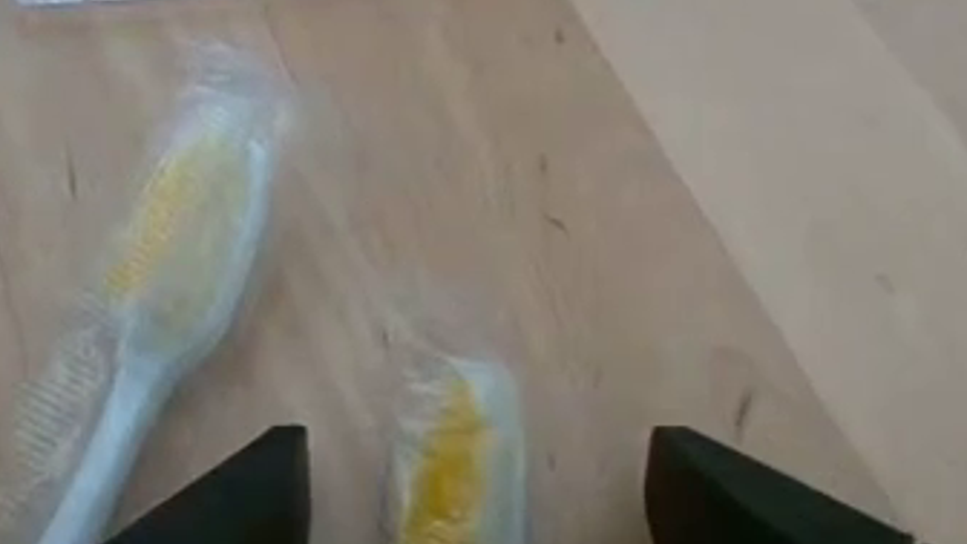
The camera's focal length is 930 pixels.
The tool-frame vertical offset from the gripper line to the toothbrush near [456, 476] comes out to 0.3 cm down.
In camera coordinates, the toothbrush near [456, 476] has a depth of 11.2 cm.
